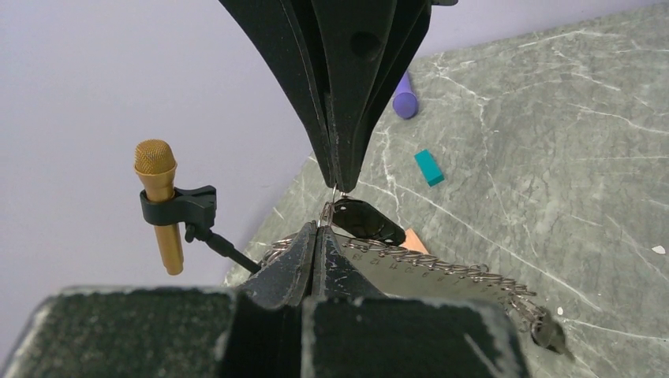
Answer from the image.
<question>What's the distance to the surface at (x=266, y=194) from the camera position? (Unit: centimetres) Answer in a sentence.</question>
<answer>From the lens, the surface at (x=266, y=194) is about 76.2 centimetres away.</answer>
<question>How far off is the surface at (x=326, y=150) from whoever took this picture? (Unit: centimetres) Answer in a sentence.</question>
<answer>The camera is separated from the surface at (x=326, y=150) by 13.0 centimetres.</answer>
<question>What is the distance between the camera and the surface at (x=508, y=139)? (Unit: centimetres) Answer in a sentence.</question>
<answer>The surface at (x=508, y=139) has a depth from the camera of 50.7 centimetres.</answer>
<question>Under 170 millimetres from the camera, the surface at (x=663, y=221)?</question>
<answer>no</answer>
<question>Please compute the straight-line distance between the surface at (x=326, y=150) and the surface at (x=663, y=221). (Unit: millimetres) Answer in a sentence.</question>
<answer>The vector from the surface at (x=326, y=150) to the surface at (x=663, y=221) has a length of 389 millimetres.</answer>
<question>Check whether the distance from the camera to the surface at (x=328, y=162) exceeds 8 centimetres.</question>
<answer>yes</answer>
